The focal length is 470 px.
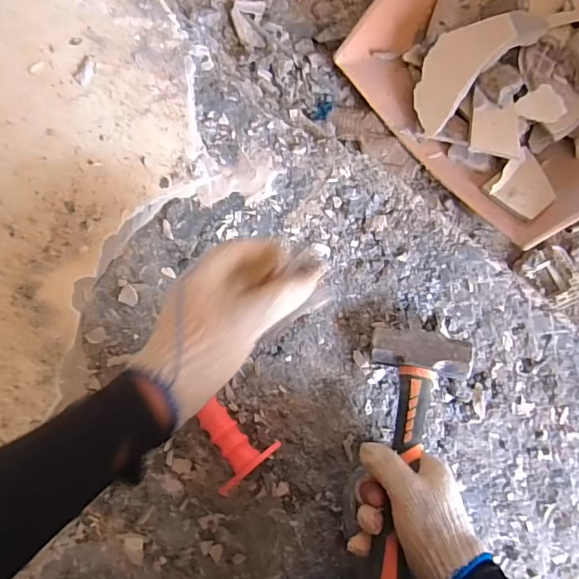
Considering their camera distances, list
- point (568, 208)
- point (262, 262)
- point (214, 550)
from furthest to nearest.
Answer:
point (568, 208) → point (214, 550) → point (262, 262)

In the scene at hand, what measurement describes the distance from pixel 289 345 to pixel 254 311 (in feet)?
0.68

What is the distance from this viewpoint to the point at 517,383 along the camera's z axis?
0.55 metres

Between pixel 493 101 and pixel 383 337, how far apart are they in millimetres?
352

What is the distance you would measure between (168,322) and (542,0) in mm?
640

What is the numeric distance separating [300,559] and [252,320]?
0.34 metres

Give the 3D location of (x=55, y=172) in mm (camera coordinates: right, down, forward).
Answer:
(-264, -132, 517)

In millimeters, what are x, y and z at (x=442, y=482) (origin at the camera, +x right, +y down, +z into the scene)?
(139, 177, 430)

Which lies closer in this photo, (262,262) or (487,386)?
(262,262)

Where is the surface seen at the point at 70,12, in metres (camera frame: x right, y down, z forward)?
(-0.253, -0.318, 0.532)

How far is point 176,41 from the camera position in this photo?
537 millimetres

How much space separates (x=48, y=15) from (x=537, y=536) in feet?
2.69

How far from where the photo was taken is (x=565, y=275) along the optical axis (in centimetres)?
64.0

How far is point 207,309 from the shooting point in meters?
0.33

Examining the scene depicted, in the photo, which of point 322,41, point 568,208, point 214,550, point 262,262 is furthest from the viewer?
point 322,41

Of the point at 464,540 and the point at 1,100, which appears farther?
the point at 1,100

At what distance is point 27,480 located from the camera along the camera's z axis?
10.94 inches

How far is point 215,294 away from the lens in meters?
0.34

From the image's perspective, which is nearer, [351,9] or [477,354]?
[477,354]

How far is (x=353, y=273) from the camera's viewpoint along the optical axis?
21.40 inches

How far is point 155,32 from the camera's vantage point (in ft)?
1.76

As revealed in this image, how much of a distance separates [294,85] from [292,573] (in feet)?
2.04

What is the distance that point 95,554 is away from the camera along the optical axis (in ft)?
1.66
